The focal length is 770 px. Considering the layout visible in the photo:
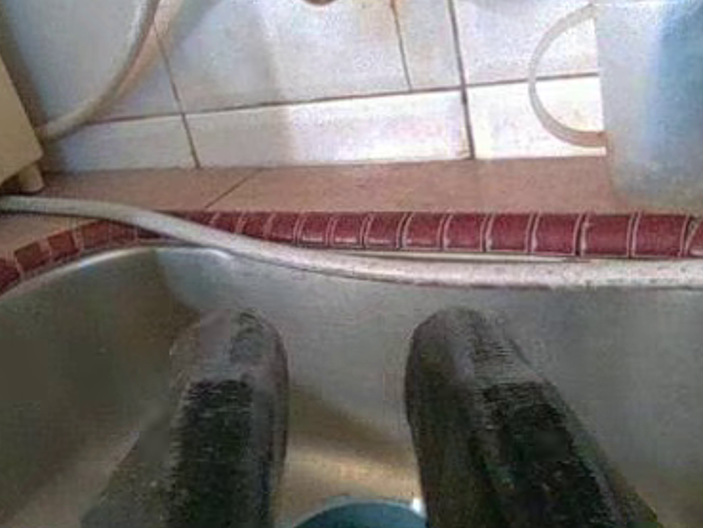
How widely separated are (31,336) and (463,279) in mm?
254

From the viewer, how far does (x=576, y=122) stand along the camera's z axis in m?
0.360

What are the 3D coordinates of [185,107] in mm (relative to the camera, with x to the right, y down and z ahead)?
(-104, -97, 477)

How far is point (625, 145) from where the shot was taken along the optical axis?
11.86 inches

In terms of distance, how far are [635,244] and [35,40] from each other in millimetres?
412

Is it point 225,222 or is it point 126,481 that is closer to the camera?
point 126,481

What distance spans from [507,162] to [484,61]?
0.049 m

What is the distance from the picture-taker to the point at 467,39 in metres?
0.371

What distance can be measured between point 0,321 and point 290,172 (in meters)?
0.182

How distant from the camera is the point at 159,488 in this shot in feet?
0.200

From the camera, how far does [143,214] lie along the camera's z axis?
41.5cm

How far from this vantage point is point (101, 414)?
44.2cm

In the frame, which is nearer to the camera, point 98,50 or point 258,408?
point 258,408

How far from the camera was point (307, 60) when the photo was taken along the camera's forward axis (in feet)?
1.376

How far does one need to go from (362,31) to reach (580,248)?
0.551 ft

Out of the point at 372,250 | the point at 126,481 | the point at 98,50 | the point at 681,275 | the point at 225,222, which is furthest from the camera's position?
the point at 98,50

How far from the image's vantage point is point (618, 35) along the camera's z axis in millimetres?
286

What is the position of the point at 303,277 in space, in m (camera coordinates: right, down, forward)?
(-0.023, 0.007, 0.361)

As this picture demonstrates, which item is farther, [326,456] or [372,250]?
[326,456]

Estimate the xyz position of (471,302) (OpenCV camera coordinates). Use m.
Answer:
(0.048, 0.016, 0.318)

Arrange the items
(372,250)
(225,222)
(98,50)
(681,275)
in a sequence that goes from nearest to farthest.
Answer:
(681,275)
(372,250)
(225,222)
(98,50)

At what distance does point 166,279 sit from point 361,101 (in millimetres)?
142

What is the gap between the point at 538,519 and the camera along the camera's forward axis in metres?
0.061
